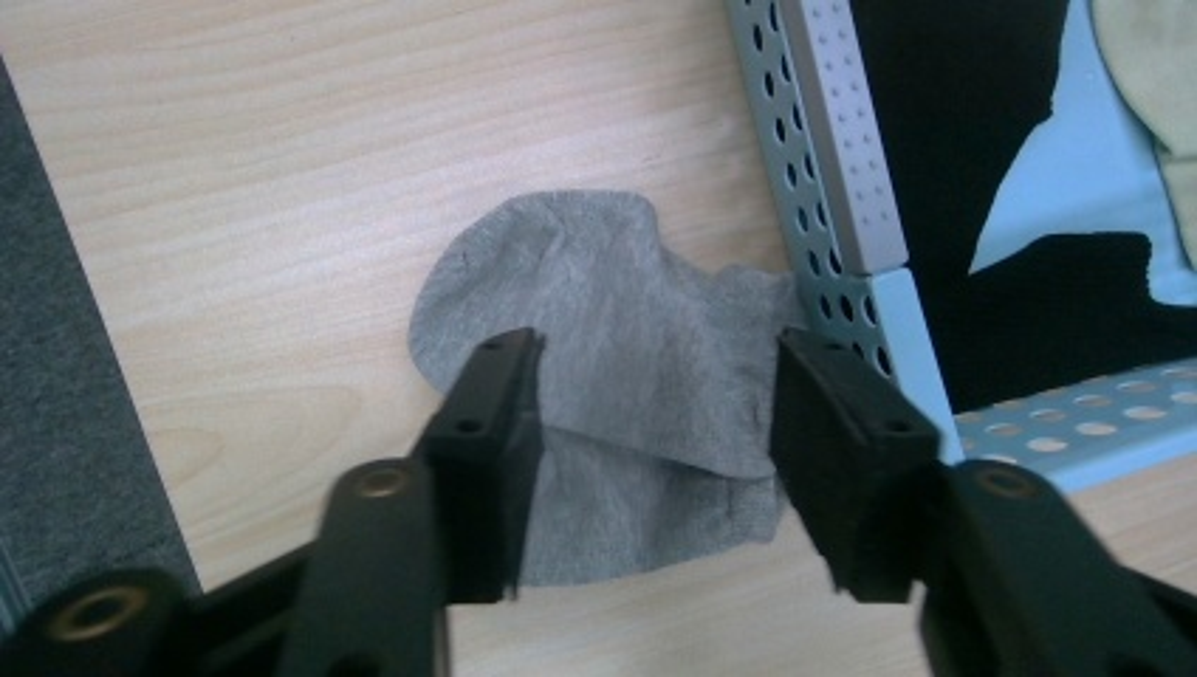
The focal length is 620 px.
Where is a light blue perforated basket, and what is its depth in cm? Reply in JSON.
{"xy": [848, 170], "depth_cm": 14.0}
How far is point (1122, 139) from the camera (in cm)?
23.3
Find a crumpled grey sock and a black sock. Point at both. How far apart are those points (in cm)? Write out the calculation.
Crumpled grey sock: pixel (622, 368), depth ≈ 20.8 cm
Black sock: pixel (989, 142), depth ≈ 22.1 cm
Difference in the image plane ≈ 15.7 cm
Depth difference = 22.1 − 20.8 = 1.3 cm
Distance = √(difference in the image plane² + depth difference²) = √(15.7² + 1.3²) = 15.8 cm
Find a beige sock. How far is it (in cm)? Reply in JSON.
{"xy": [1150, 43], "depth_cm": 22.6}
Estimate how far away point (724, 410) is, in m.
0.204
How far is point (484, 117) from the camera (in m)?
0.208
